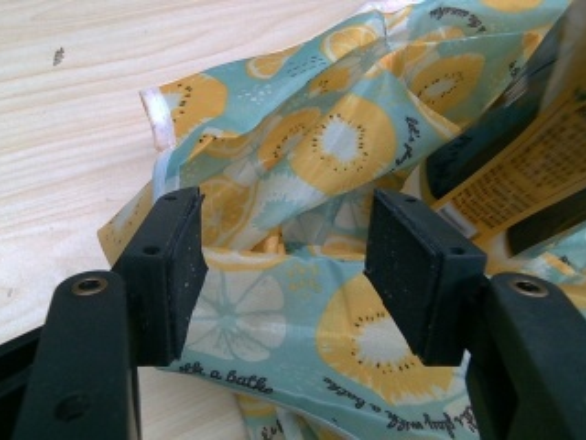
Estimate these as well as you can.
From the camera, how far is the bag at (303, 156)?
Measured from the camera, the bag at (303, 156) is 162 millimetres away.

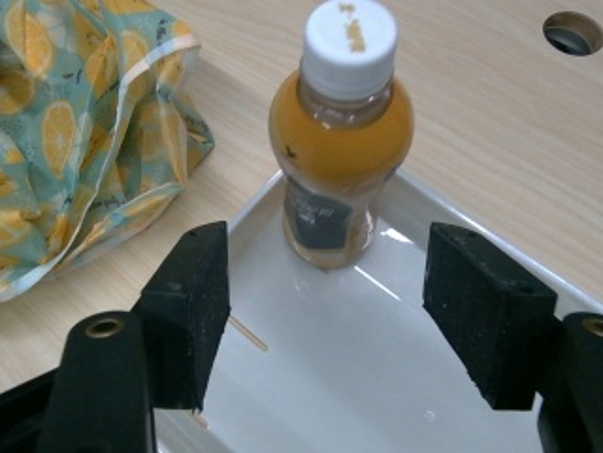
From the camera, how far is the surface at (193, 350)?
Measured from the camera, the surface at (193, 350) is 72 millimetres away.

